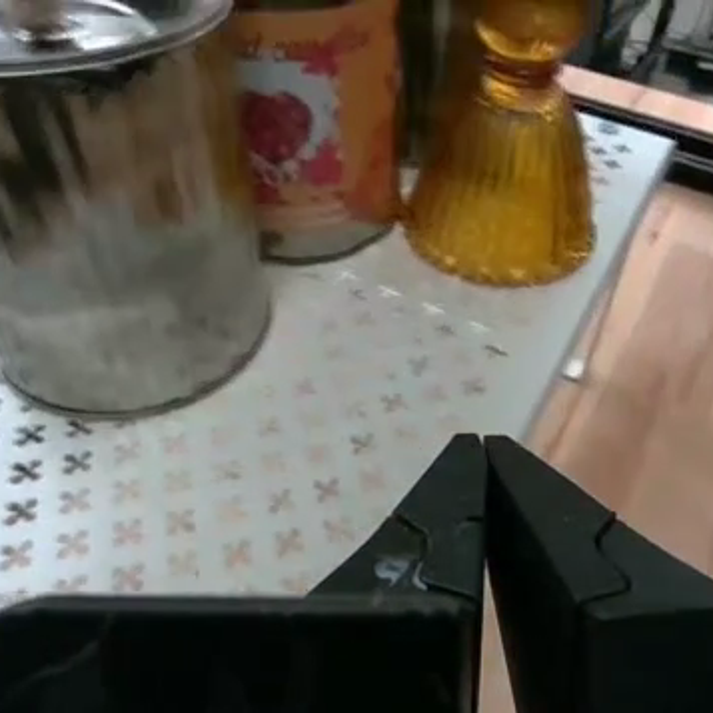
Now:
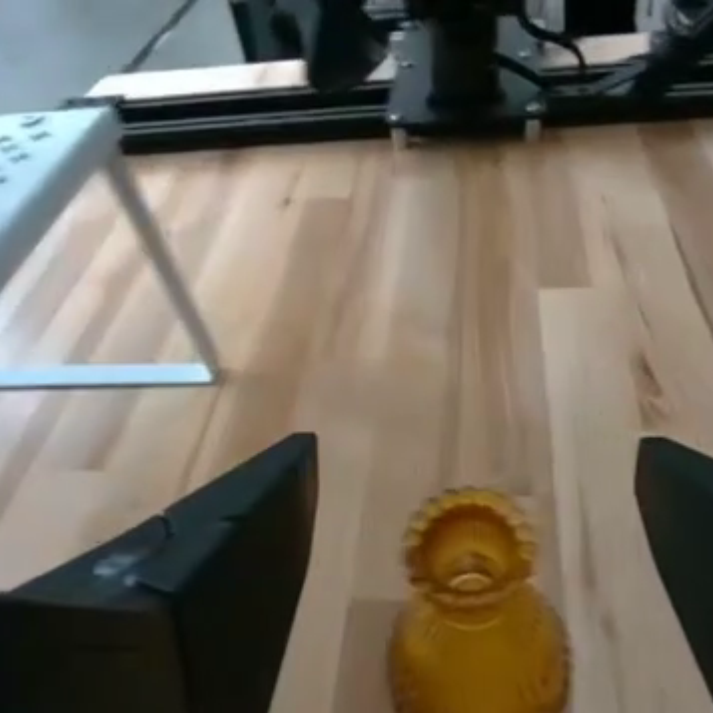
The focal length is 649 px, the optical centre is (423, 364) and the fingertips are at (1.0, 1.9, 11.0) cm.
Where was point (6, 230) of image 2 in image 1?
[624, 238]
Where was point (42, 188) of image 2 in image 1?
[640, 207]
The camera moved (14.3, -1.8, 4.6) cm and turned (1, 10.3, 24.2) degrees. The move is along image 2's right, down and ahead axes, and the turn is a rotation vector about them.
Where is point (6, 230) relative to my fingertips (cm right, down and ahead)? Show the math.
In image 1: (624, 238)
Lens distortion: small
Corrected for the turn = (624, 238) rotated by (-1, -10.3, -24.2) degrees = (441, 208)
Disparity in x = 441 - 6 = 435 px
Pixels from centre = 441 - 423 = 18 px
Depth = (focal length * move right - pixels from centre * move ahead) / disparity = (649 * 14.3 - 18 * 4.6) / 435 = (9280.7 - 82.8) / 435 = 9197.9 / 435 = 21.1 cm
Right of the camera = (x - centre x) * depth / focal length = (6 - 423) * 21.1 / 649 = -13.6 cm
Down from the camera = (y - centre y) * depth / focal length = (230 - 364) * 21.1 / 649 = -4.4 cm
Offset = (right, down, depth) - fingertips = (-13.6, -4.4, 21.1) - (1.0, 1.9, 11.0) = (-14.6, -6.3, 10.1) cm
Between the fingers? no
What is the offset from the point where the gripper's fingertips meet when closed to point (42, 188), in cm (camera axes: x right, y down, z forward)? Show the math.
In image 1: (640, 207)
Lens distortion: small
Corrected for the turn = (640, 207) rotated by (-1, -10.3, -24.2) degrees = (442, 175)
Disparity in x = 442 - 42 = 400 px
Pixels from centre = 442 - 423 = 19 px
Depth = (focal length * move right - pixels from centre * move ahead) / disparity = (649 * 14.3 - 19 * 4.6) / 400 = (9280.7 - 87.4) / 400 = 9193.3 / 400 = 23.0 cm
Right of the camera ≈ -13.7 cm
Down from the camera ≈ -6.3 cm
Offset = (right, down, depth) - fingertips = (-13.7, -6.3, 23.0) - (1.0, 1.9, 11.0) = (-14.7, -8.2, 12.0) cm
Between the fingers? no
